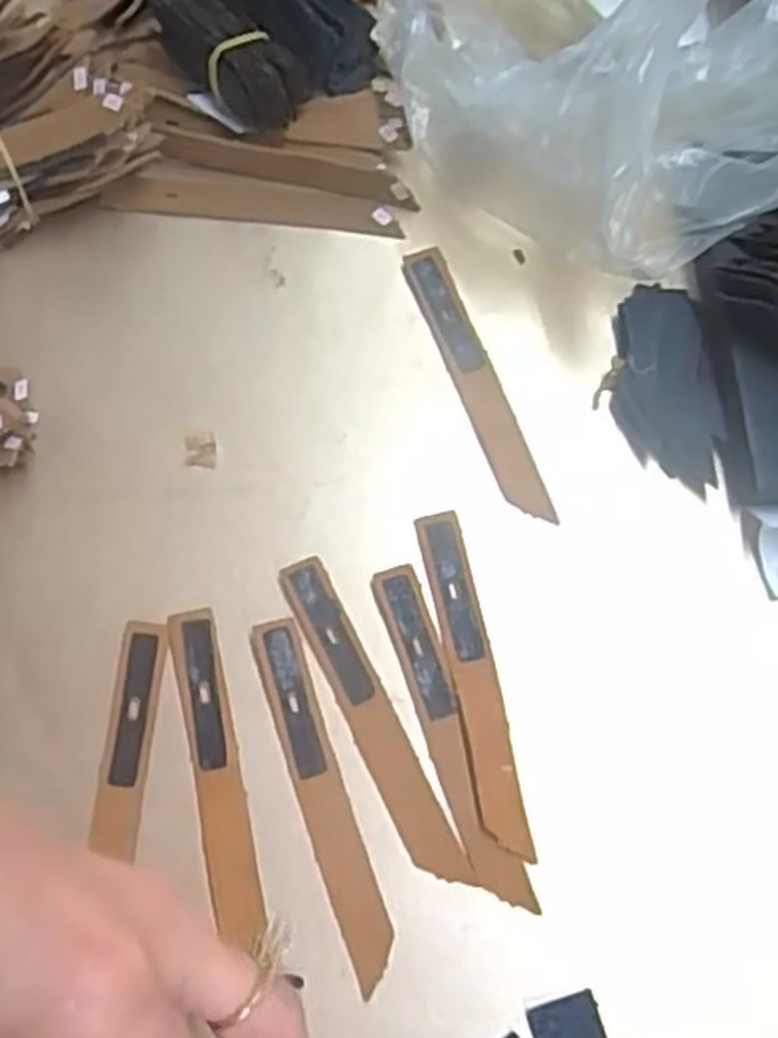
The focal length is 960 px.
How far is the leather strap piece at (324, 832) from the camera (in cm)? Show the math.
Opposite edges: (267, 622), (380, 978)
True size: about 13.0 cm
Size in the image = sqrt((380 - 267)^2 + (978 - 622)^2) = 374 px
Distance from the camera = focal length * true size / size in the image = 960 * 13.0 / 374 = 33.4 cm
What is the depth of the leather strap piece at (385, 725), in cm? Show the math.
Opposite edges: (294, 564), (451, 882)
True size: about 12.6 cm
Size in the image = sqrt((451 - 294)^2 + (882 - 564)^2) = 355 px
Distance from the camera = focal length * true size / size in the image = 960 * 12.6 / 355 = 34.1 cm
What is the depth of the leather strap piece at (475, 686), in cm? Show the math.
Opposite edges: (436, 513), (514, 854)
True size: about 12.6 cm
Size in the image = sqrt((514 - 436)^2 + (854 - 513)^2) = 350 px
Distance from the camera = focal length * true size / size in the image = 960 * 12.6 / 350 = 34.6 cm
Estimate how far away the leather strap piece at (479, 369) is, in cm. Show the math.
Opposite edges: (417, 252), (537, 518)
True size: about 11.6 cm
Size in the image = sqrt((537 - 417)^2 + (518 - 252)^2) = 292 px
Distance from the camera = focal length * true size / size in the image = 960 * 11.6 / 292 = 38.1 cm
